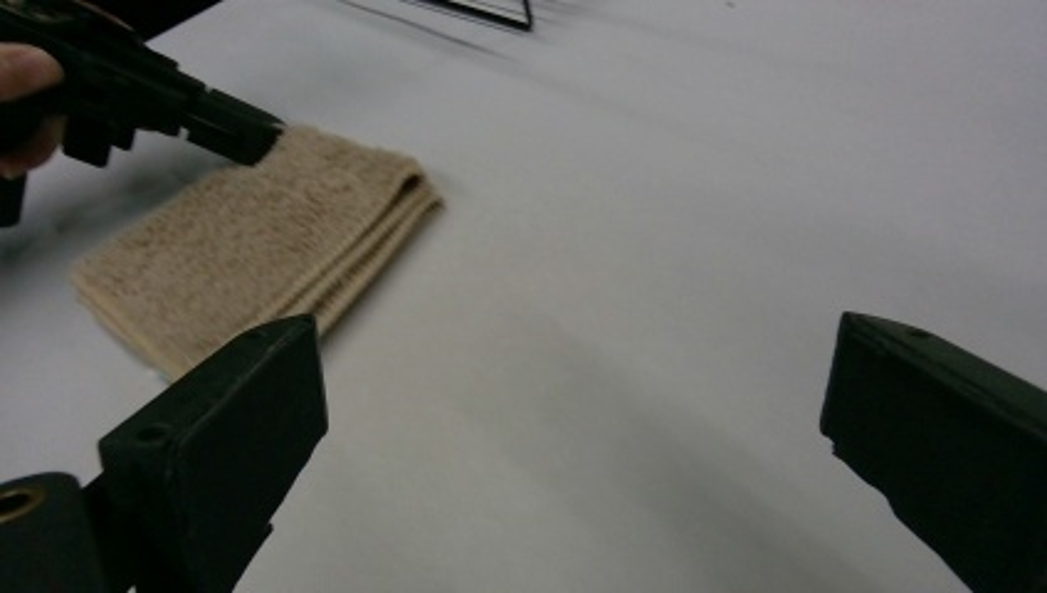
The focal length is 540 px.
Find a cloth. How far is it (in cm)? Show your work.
Position in the image: (267, 245)
Endpoints: (130, 345), (406, 158)
Size in the image = sqrt((406 - 130)**2 + (345 - 158)**2) = 333 px
Actual size ~ 13.1 cm
Depth = focal length * actual size / size in the image = 540 * 13.1 / 333 = 21.2 cm
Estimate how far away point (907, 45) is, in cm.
22.9
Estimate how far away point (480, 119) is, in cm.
26.6
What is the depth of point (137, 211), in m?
0.29
